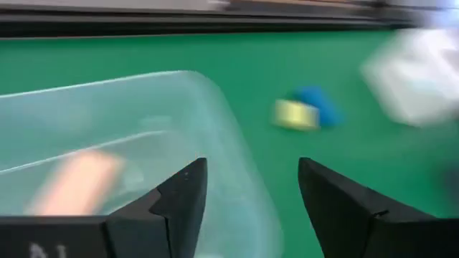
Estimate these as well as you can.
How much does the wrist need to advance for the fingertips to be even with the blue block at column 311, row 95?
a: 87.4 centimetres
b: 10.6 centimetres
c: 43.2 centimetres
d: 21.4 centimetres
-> d
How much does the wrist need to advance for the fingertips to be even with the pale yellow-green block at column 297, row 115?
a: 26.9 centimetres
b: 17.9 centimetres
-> b
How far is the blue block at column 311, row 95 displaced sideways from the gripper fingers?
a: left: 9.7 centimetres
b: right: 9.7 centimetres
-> b
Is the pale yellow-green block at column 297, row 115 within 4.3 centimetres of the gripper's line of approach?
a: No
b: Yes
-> a
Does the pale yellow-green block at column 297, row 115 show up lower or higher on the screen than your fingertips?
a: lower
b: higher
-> b
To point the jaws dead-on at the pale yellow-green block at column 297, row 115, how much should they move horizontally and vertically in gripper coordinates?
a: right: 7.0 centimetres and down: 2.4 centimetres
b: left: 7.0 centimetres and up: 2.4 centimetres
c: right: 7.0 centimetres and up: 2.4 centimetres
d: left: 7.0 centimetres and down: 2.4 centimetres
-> a
